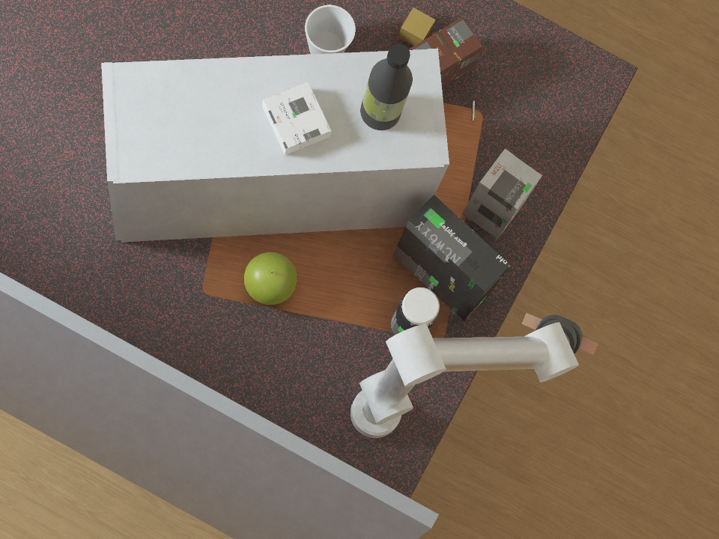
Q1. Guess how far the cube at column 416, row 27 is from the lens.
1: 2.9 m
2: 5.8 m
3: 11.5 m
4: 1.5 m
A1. 1

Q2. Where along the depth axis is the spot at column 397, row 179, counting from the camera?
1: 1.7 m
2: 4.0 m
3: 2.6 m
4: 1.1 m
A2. 3

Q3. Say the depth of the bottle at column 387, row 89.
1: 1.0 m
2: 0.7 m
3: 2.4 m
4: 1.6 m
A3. 3

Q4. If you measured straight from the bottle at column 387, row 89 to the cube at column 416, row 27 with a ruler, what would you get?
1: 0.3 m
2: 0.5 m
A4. 2

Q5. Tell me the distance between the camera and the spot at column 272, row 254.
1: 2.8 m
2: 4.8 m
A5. 1

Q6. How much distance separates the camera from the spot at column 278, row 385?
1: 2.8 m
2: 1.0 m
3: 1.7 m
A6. 1

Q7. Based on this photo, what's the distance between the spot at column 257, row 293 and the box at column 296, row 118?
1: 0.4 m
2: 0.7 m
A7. 1

